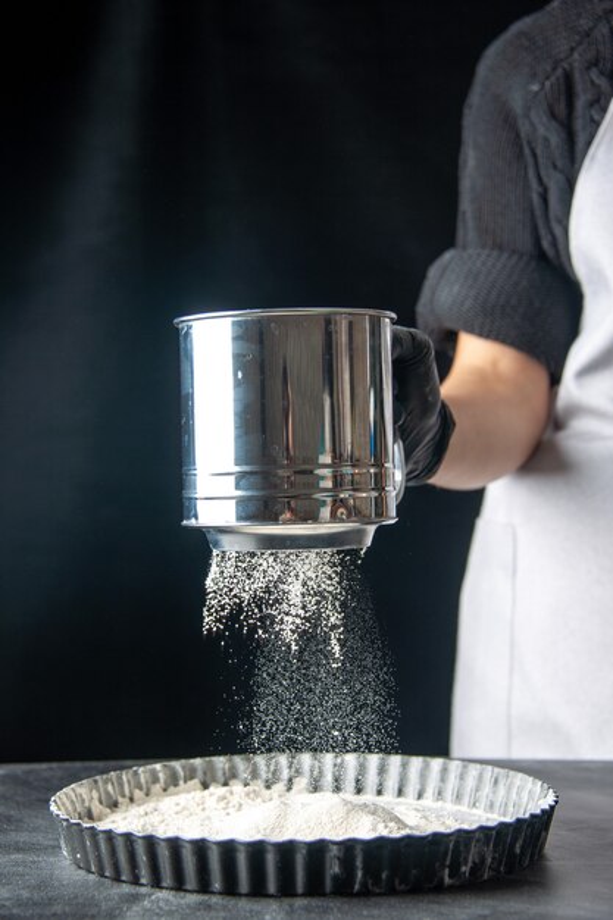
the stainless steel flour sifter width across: 0.4 ft
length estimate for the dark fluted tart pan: 0.8 ft
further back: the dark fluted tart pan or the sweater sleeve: The sweater sleeve
